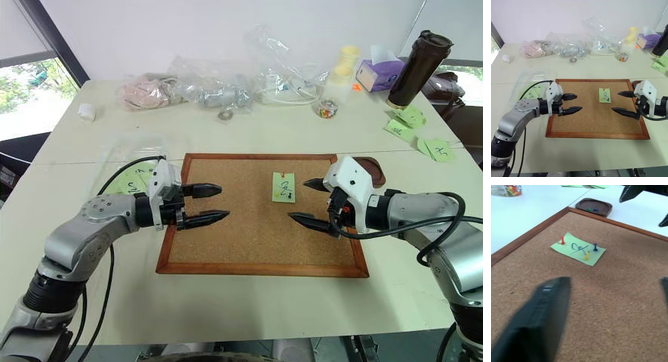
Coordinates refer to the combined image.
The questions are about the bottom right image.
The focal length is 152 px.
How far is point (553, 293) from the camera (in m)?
0.073
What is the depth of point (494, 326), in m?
0.155
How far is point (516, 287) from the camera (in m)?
0.192
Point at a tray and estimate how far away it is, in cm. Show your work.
Location: (594, 207)
Edges: (579, 201), (611, 211)
Apparent span = √((611 - 579)² + (211 - 201)²) = 34 px
Physical span ≈ 9.2 cm
Distance from the camera = focal length × physical span / apparent span = 152 × 9.2 / 34 = 41.1 cm
